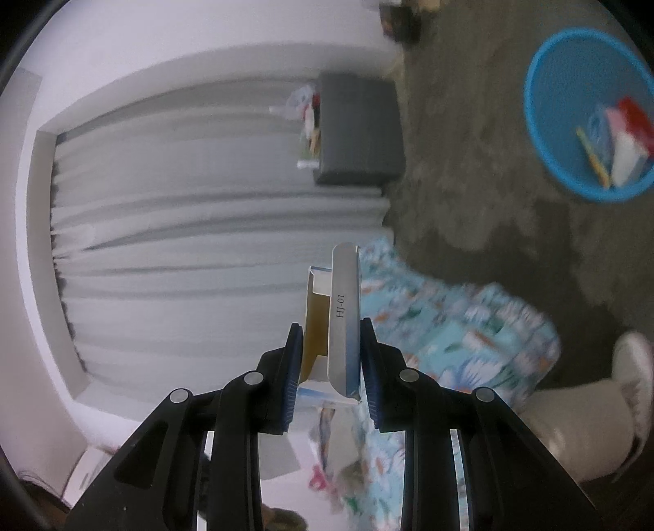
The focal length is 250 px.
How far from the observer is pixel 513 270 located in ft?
1.88

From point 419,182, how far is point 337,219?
509mm

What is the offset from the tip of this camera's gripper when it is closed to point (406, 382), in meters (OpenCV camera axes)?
(0.022, 0.000, -0.057)

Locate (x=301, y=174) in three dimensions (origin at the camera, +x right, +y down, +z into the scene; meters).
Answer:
(-0.187, -0.531, 1.366)

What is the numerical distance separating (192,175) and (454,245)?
53.27 inches

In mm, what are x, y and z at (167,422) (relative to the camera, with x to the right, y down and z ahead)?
(-48, 45, 51)

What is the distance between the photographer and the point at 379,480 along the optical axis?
218 millimetres

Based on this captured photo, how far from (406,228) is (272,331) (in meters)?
0.91

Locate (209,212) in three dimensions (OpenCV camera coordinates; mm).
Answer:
(-642, -287, 1178)

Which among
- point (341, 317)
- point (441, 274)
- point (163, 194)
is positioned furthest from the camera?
point (163, 194)

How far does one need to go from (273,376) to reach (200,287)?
4.623ft

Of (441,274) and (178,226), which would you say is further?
(178,226)

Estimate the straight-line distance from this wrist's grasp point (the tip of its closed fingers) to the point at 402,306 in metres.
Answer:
0.23

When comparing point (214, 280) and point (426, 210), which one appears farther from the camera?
point (214, 280)

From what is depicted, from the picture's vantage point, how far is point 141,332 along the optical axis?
123.6cm

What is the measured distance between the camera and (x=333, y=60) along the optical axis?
1024 millimetres

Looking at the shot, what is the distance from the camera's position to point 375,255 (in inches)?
22.69

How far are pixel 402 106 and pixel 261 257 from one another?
1083 mm

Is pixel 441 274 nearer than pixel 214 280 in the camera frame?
Yes

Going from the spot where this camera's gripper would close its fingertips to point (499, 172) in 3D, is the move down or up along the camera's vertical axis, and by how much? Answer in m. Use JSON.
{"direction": "up", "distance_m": 0.310}

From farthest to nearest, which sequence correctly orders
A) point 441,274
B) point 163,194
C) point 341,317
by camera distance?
point 163,194 → point 441,274 → point 341,317

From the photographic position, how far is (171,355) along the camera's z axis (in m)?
1.30

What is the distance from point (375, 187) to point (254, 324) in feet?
3.45

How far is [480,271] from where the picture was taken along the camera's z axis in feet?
2.35

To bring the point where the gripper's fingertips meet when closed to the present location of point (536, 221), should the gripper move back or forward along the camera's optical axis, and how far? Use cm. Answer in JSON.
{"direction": "forward", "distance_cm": 34.8}

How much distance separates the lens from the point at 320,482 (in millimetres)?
1043

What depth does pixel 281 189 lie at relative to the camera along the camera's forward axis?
1.31m
